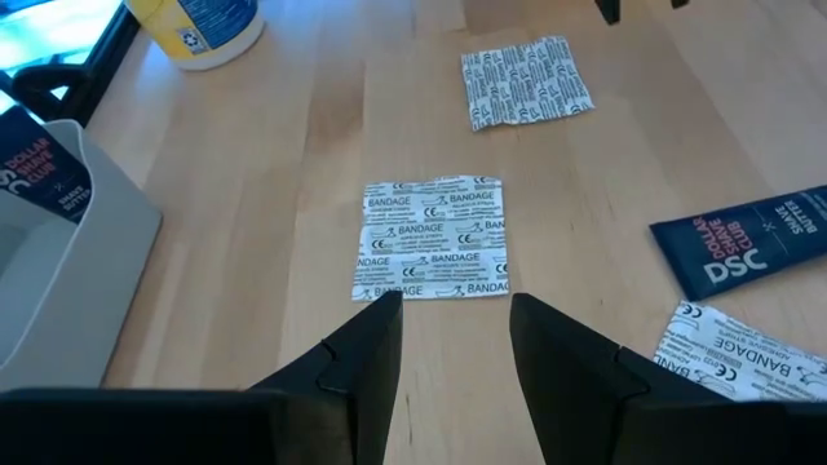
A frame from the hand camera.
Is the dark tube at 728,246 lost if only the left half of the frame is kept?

yes

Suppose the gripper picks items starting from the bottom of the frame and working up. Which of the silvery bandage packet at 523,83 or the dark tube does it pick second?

the silvery bandage packet

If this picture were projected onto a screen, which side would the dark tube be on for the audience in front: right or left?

right

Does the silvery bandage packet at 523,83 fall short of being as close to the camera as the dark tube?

yes

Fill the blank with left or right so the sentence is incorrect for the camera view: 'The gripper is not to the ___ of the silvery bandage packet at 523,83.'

left

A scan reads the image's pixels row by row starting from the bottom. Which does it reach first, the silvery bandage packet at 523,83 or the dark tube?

the dark tube

